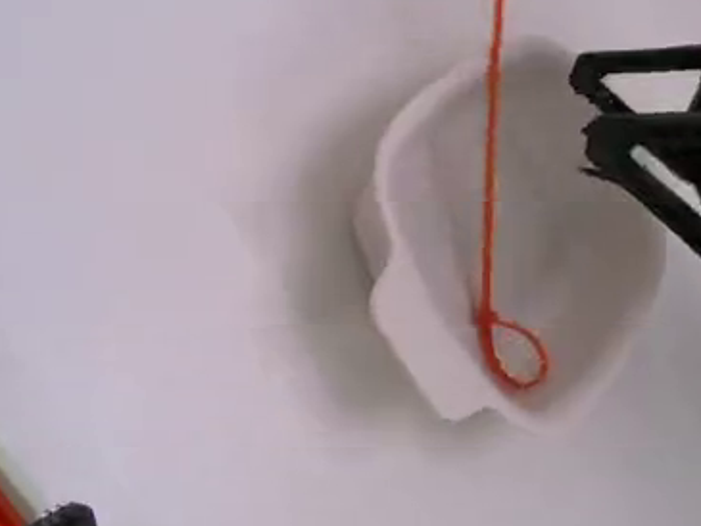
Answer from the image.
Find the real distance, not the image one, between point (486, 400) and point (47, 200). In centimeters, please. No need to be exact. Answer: 15 centimeters
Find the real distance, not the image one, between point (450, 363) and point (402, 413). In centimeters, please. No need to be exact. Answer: 5 centimeters
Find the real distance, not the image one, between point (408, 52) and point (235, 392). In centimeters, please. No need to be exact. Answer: 19 centimeters
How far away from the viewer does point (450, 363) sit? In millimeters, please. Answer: 260 millimeters
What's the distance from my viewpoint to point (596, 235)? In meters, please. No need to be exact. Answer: 0.39 meters
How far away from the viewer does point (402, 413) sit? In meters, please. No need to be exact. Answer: 0.30 meters
